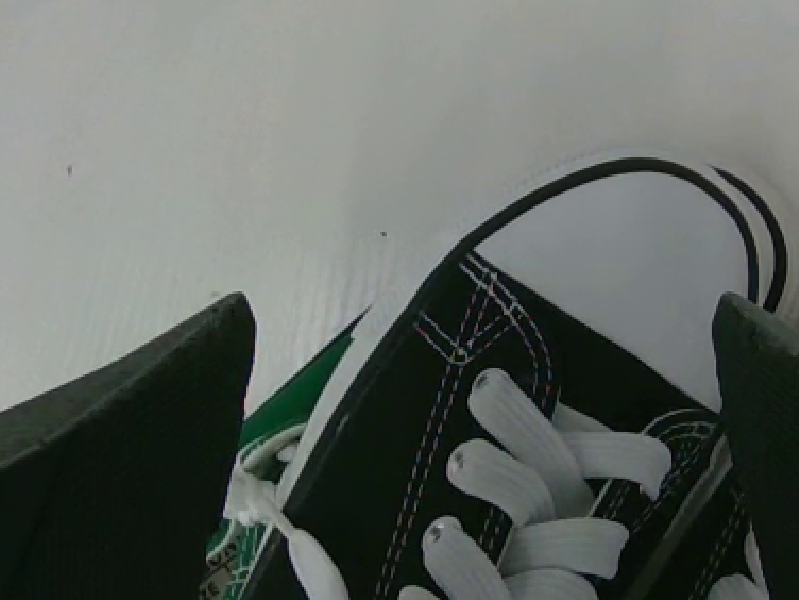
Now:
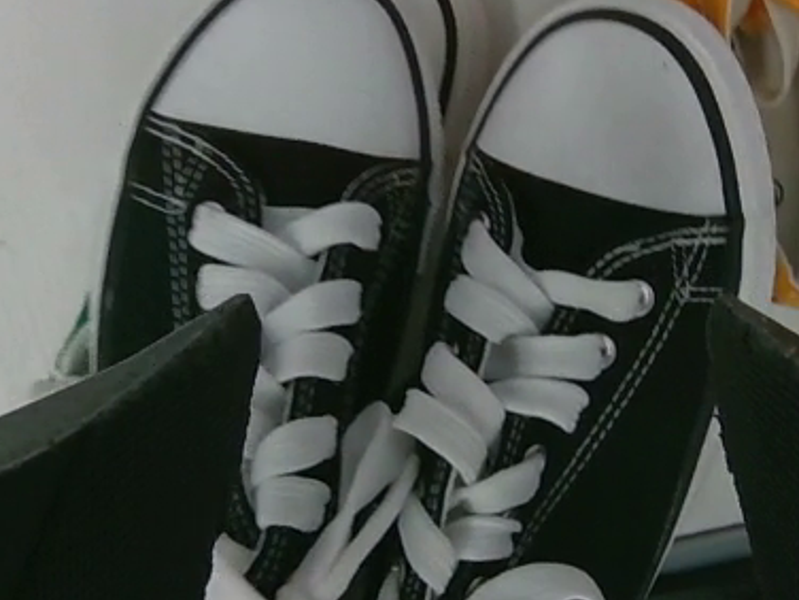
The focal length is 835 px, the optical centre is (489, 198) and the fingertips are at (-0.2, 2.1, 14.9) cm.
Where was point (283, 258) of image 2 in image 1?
[563, 468]
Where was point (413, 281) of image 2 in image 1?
[656, 546]
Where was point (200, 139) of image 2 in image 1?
[516, 300]
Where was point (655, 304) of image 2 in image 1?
out of view
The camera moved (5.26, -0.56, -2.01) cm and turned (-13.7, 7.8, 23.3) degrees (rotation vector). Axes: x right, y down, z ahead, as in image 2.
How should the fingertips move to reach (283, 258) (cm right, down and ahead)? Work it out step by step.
Match in image 1: (563, 468)
Lens distortion: small
Corrected for the turn = (563, 468) rotated by (13.7, -7.8, -23.3) degrees = (508, 237)
Parallax in x = 508 - 283 = 225 px
Pixels from centre = 508 - 489 = 19 px
Depth = (focal length * move right - pixels from centre * move ahead) / parallax = (835 * 5.26 - 19 * (-2.01)) / 225 = (4392.1 - (-38.19)) / 225 = 4430.29 / 225 = 19.7 cm
Right of the camera = (x - centre x) * depth / focal length = (283 - 489) * 19.7 / 835 = -4.9 cm
Down from the camera = (y - centre y) * depth / focal length = (258 - 198) * 19.7 / 835 = 1.4 cm
Offset = (right, down, depth) - fingertips = (-4.9, 1.4, 19.7) - (-0.2, 2.1, 14.9) = (-4.7, -0.7, 4.8) cm
Between the fingers? no
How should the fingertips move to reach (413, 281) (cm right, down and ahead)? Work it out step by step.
Match in image 1: (656, 546)
Lens distortion: small
Corrected for the turn = (656, 546) rotated by (13.7, -7.8, -23.3) degrees = (612, 265)
Parallax in x = 612 - 413 = 199 px
Pixels from centre = 612 - 489 = 123 px
Depth = (focal length * move right - pixels from centre * move ahead) / parallax = (835 * 5.26 - 123 * (-2.01)) / 199 = (4392.1 - (-247.23)) / 199 = 4639.33 / 199 = 23.3 cm
Right of the camera = (x - centre x) * depth / focal length = (413 - 489) * 23.3 / 835 = -2.1 cm
Down from the camera = (y - centre y) * depth / focal length = (281 - 198) * 23.3 / 835 = 2.3 cm
Offset = (right, down, depth) - fingertips = (-2.1, 2.3, 23.3) - (-0.2, 2.1, 14.9) = (-1.9, 0.2, 8.4) cm
Between the fingers? no
